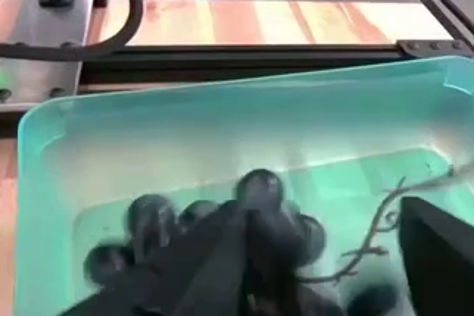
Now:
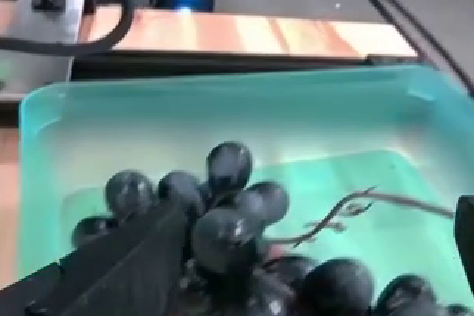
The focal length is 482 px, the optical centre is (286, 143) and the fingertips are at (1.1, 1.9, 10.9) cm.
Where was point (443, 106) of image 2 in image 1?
out of view
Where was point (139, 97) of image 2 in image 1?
[150, 107]
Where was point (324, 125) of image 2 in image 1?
[354, 124]
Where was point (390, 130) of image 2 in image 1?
[426, 125]
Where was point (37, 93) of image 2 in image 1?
[40, 108]
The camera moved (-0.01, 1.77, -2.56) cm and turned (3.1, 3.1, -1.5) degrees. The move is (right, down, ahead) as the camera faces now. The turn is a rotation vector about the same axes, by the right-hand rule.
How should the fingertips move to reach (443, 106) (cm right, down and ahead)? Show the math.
In image 1: out of view, so can't triangulate
Estimated depth ≈ 32.4 cm
Right of the camera = (x − centre x) × depth ÷ focal length = (443 − 286) × 32.4 ÷ 482 = 10.6 cm
Down from the camera = (y − centre y) × depth ÷ focal length = (106 − 143) × 32.4 ÷ 482 = -2.5 cm
From the fingertips = (right, down, depth) − fingertips = (10.6, -2.5, 32.4) − (1.1, 1.9, 10.9) = (9.5, -4.4, 21.5) cm
Would closing now pinch that exact spot? no
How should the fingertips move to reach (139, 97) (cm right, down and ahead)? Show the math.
In image 1: (150, 107)
Lens distortion: small
Without the rotation = (150, 107) rotated by (-3.1, -3.1, 1.5) degrees = (122, 129)
Disparity in y = 129 − 97 = 32 px
Pixels from centre = 129 − 143 = -14 px
Depth = (focal length × move down − pixels from centre × move ahead) ÷ disparity = (482 × 1.77 − (-14) × (-2.56)) ÷ 32 = (853.14 − 35.84) ÷ 32 = 817.3 ÷ 32 = 25.5 cm
Right of the camera = (x − centre x) × depth ÷ focal length = (139 − 286) × 25.5 ÷ 482 = -7.8 cm
Down from the camera = (y − centre y) × depth ÷ focal length = (97 − 143) × 25.5 ÷ 482 = -2.4 cm
From the fingertips = (right, down, depth) − fingertips = (-7.8, -2.4, 25.5) − (1.1, 1.9, 10.9) = (-8.9, -4.3, 14.6) cm
Would closing now pinch that exact spot? no
